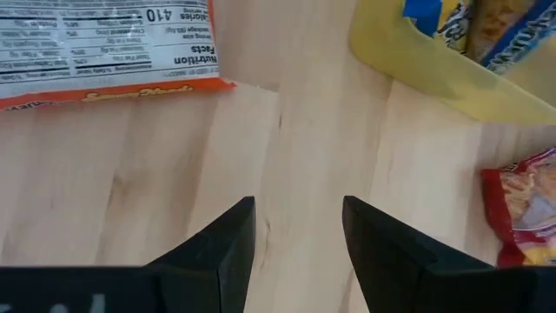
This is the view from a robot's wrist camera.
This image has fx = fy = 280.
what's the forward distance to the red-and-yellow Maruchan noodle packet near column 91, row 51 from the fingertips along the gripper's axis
about 1.9 in

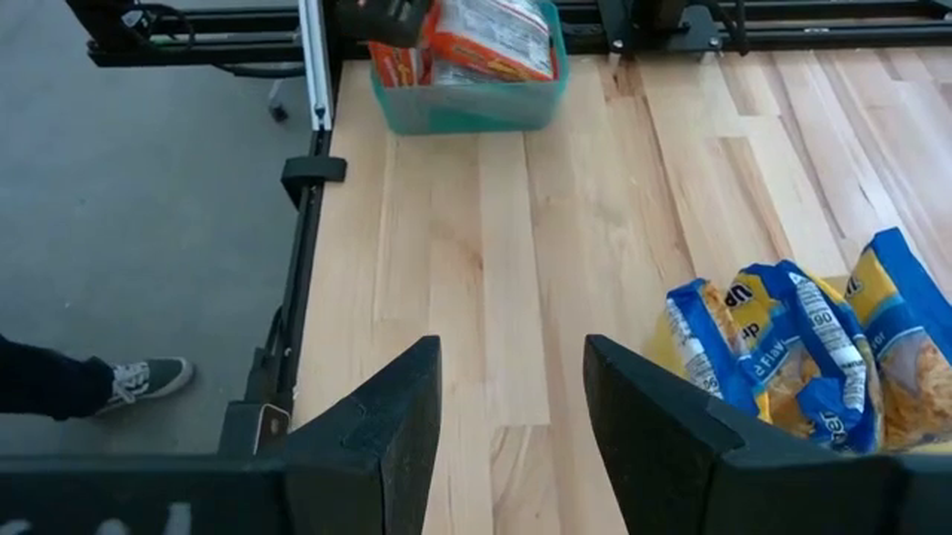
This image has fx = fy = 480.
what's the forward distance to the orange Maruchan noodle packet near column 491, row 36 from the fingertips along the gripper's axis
about 14.3 in

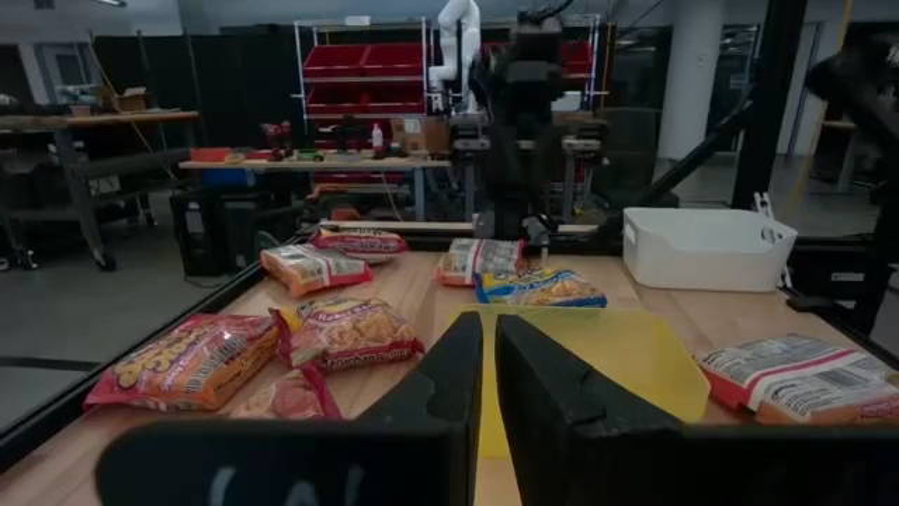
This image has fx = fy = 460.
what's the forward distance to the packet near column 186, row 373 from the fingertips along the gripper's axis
about 8.6 in

